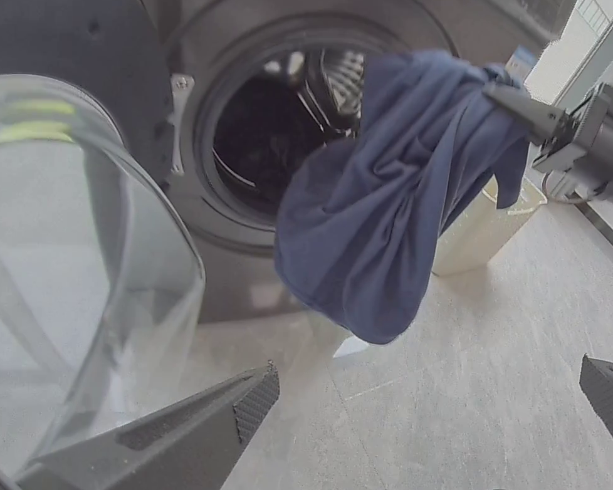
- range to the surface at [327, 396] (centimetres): 68
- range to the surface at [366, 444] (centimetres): 62
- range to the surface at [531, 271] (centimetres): 118
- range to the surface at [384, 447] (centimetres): 62
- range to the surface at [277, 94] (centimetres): 64
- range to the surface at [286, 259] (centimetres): 34
